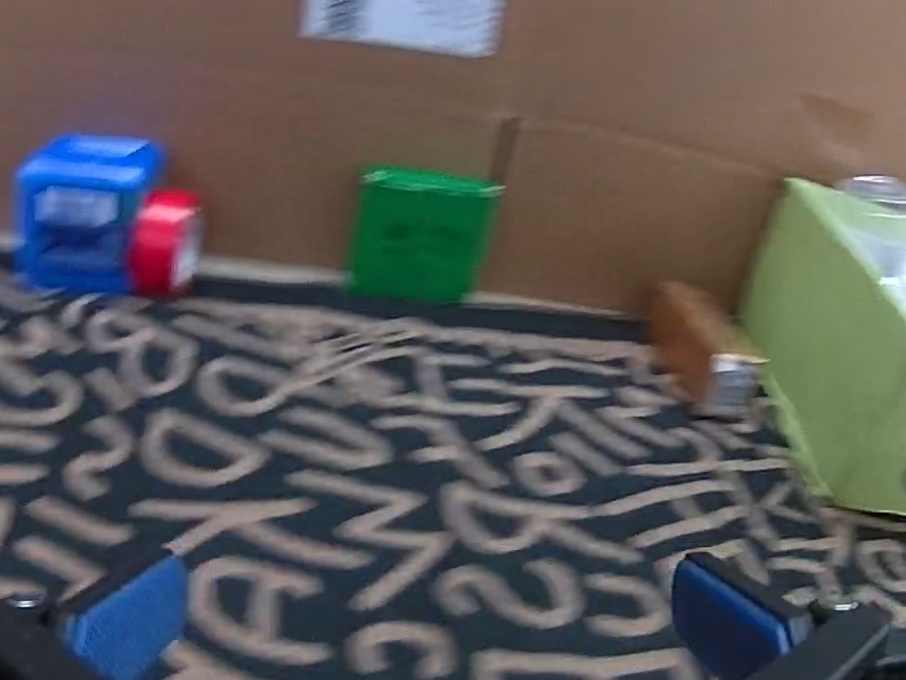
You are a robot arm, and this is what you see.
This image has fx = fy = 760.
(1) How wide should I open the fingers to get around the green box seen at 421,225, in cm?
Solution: 6.3cm
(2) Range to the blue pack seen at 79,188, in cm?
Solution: 28.2cm
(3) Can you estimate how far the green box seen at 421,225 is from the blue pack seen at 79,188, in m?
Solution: 0.155m
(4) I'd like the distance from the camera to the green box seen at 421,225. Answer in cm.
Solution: 35.1cm
